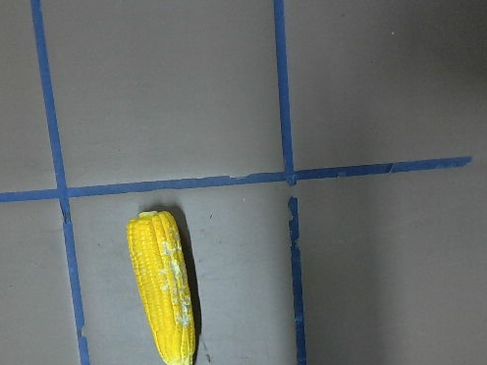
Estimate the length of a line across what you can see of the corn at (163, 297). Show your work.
Real size: about 4.6 cm
Opposite edges: (143, 302), (189, 292)
Apparent size = sqrt((189 - 143)^2 + (302 - 292)^2) = 47 px
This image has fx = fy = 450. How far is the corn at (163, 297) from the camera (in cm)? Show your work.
Depth = focal length * real size / apparent size = 450 * 4.6 / 47 = 44.0 cm
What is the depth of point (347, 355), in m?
0.498
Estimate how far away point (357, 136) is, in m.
0.460
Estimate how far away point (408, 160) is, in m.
0.462
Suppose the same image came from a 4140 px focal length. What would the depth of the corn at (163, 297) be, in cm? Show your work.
Depth = focal length * real size / apparent size = 4140 * 4.6 / 47 = 405.2 cm
